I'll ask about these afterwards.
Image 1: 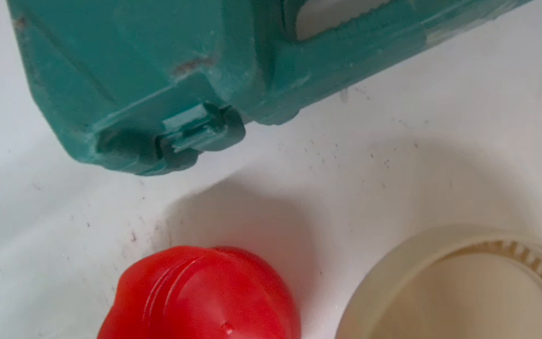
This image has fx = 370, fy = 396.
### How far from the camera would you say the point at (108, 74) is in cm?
12.5 centimeters or so.

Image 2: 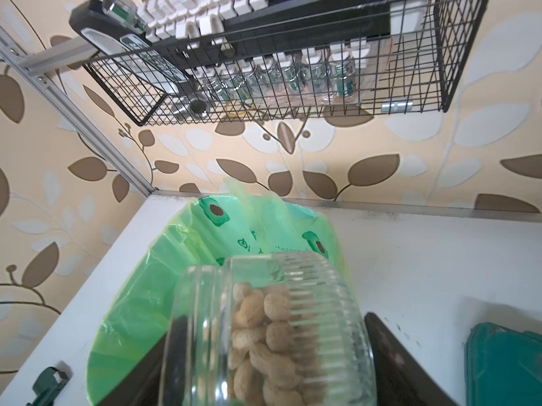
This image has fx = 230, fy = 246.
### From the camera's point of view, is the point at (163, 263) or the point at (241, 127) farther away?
The point at (241, 127) is deeper.

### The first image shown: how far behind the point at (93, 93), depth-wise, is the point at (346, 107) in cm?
Just about 2.4 centimeters.

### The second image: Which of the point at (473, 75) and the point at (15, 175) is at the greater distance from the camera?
The point at (15, 175) is farther.

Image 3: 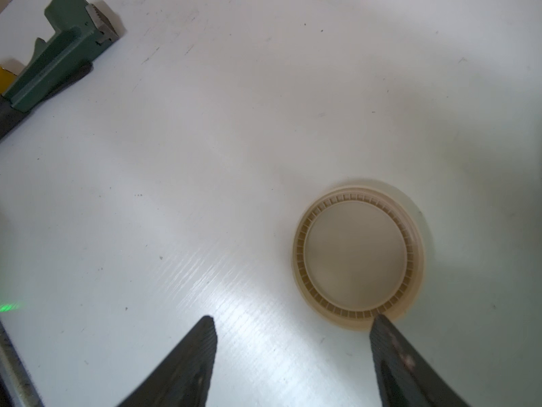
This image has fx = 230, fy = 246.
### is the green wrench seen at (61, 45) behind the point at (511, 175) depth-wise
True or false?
True.

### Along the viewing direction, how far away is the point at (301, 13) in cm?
Maybe 19.4 centimeters.

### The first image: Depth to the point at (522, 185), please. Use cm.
It's roughly 12.5 centimeters from the lens.

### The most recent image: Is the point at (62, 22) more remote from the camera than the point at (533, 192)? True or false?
True.

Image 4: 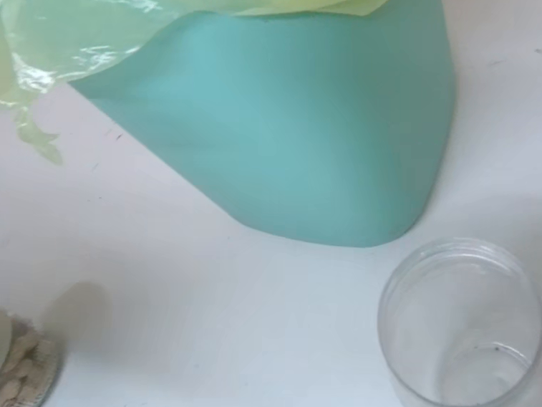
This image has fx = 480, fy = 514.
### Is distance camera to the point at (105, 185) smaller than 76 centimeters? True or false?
True.

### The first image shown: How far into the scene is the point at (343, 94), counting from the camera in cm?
Estimated at 15.1 centimeters.

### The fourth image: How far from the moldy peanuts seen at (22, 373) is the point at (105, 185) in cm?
It comes to 19.3 centimeters.

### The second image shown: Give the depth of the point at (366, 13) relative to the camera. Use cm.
14.5 centimeters, roughly.

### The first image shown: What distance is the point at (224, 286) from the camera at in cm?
16.1 centimeters or so.

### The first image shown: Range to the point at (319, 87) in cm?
Somewhere near 12.2 centimeters.

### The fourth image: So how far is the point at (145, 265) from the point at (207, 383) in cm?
I'd say 13.2 centimeters.

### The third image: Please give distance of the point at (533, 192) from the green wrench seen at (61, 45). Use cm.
That's roughly 40.1 centimeters.

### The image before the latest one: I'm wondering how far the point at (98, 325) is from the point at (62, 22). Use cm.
roughly 25.7 centimeters

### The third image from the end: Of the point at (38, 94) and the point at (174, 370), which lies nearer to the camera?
Should be the point at (174, 370).

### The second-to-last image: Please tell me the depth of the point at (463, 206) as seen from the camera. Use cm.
It's roughly 14.0 centimeters from the lens.

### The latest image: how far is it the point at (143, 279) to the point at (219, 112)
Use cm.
Somewhere around 26.0 centimeters.

